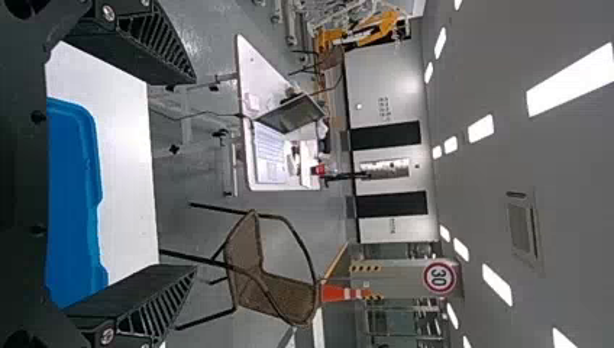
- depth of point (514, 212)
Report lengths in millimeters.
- I'd estimate 3858 millimeters.
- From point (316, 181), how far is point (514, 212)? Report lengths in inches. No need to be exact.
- About 119 inches, straight-line.
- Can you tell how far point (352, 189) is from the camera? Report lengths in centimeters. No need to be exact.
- It's about 978 centimeters away.
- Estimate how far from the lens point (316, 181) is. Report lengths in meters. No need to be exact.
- Roughly 2.16 meters from the viewpoint.
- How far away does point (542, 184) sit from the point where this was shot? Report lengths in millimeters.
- It's roughly 3208 millimeters from the lens.
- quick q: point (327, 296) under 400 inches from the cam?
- Yes
